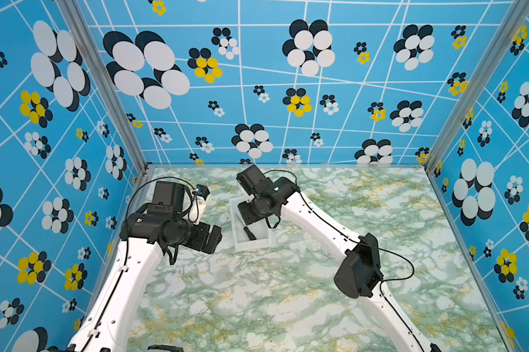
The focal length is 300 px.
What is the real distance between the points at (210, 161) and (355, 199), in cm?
60.2
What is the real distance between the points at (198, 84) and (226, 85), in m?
0.09
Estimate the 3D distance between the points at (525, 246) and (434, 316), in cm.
30.5
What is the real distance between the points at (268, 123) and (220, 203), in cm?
35.0
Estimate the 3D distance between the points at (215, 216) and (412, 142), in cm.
81.1
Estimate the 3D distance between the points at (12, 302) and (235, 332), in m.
0.52
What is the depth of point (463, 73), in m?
0.95
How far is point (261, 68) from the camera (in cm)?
95.8
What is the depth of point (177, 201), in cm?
61.4
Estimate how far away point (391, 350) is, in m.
0.80
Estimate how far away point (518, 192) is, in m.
0.83
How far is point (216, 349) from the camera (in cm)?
80.0
